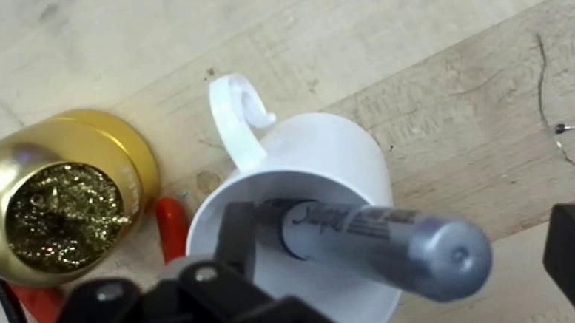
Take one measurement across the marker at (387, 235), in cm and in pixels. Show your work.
Physical size ≈ 1.9 cm
Edges: (377, 281), (394, 208)
Size in the image = √((394 - 377)² + (281 - 208)²) = 75 px
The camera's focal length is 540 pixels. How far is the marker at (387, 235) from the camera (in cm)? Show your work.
Depth = focal length · physical size / size in the image = 540 · 1.9 / 75 = 13.7 cm
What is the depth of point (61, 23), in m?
0.244
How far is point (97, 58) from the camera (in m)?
0.248
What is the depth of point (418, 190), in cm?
25.5
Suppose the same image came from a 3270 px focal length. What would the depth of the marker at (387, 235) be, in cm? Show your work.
Depth = focal length · physical size / size in the image = 3270 · 1.9 / 75 = 82.8 cm
